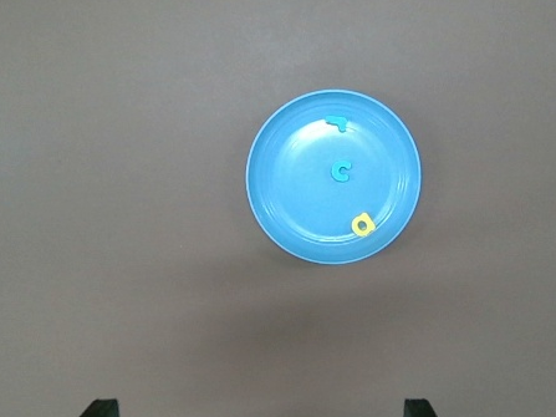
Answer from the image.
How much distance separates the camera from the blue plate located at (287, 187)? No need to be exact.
566mm
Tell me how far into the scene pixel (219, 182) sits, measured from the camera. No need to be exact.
577mm
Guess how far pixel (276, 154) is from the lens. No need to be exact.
559mm
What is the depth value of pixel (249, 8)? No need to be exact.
549mm
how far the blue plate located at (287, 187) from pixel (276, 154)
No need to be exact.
40mm
